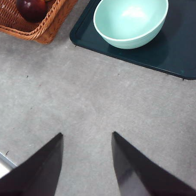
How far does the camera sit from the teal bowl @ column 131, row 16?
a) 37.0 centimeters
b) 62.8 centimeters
a
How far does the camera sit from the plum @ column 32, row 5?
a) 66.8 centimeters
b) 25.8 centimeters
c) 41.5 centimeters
c
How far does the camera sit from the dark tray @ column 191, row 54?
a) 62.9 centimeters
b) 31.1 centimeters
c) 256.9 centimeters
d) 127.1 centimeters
b
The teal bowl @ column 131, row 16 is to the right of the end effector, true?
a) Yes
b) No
a
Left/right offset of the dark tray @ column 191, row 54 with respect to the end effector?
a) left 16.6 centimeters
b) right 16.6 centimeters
b
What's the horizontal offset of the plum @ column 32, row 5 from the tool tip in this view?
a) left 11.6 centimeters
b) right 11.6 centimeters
a
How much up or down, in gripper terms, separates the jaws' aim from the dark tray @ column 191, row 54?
up 1.6 centimeters
